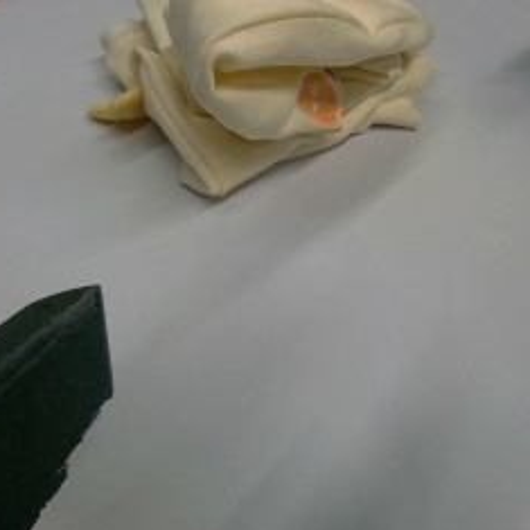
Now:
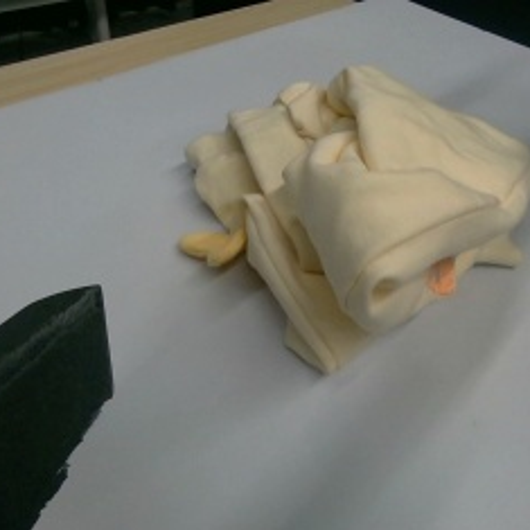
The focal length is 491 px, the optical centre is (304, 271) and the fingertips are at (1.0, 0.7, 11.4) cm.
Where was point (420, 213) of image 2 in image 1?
[262, 6]
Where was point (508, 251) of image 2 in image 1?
[409, 112]
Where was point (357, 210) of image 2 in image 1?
[205, 7]
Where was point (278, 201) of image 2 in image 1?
[170, 54]
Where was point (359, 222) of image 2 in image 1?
[206, 16]
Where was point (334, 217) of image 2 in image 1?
[187, 19]
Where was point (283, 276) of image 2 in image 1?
[169, 111]
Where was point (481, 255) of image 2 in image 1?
[380, 115]
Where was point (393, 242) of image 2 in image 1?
[233, 26]
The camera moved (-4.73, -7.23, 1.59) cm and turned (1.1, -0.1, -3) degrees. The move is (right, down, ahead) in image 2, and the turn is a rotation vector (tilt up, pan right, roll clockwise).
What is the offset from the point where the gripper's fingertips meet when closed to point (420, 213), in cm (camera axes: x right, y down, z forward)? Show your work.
In image 1: (262, 6)
Lens distortion: small
Without the rotation = (262, 6) rotated by (-1.1, 0.1, 3) degrees = (277, 16)
Shift in y = 16 - 213 = -197 px
Pixels from centre = 16 - 271 = -255 px
Depth = (focal length * move down - pixels from centre * move ahead) / shift = (491 * (-7.23) - (-255) * 1.59) / (-197) = (-3549.93 - (-405.45)) / (-197) = -3144.48 / (-197) = 16.0 cm
Right of the camera = (x - centre x) * depth / focal length = (420 - 304) * 16.0 / 491 = 3.8 cm
Down from the camera = (y - centre y) * depth / focal length = (213 - 271) * 16.0 / 491 = -1.9 cm
From the fingertips = (right, down, depth) - fingertips = (3.8, -1.9, 16.0) - (1.0, 0.7, 11.4) = (2.8, -2.6, 4.6) cm
Would closing now pinch that exact spot? no
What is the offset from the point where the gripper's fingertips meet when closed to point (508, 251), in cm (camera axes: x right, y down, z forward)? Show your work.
In image 1: (409, 112)
Lens distortion: small
Without the rotation = (409, 112) rotated by (-1.1, 0.1, 3) degrees = (417, 128)
Shift in y = 128 - 251 = -123 px
Pixels from centre = 128 - 271 = -143 px
Depth = (focal length * move down - pixels from centre * move ahead) / shift = (491 * (-7.23) - (-143) * 1.59) / (-123) = (-3549.93 - (-227.37)) / (-123) = -3322.56 / (-123) = 27.0 cm
Right of the camera = (x - centre x) * depth / focal length = (508 - 304) * 27.0 / 491 = 11.2 cm
Down from the camera = (y - centre y) * depth / focal length = (251 - 271) * 27.0 / 491 = -1.1 cm
From the fingertips = (right, down, depth) - fingertips = (11.2, -1.1, 27.0) - (1.0, 0.7, 11.4) = (10.2, -1.8, 15.6) cm
Would closing now pinch that exact spot? no
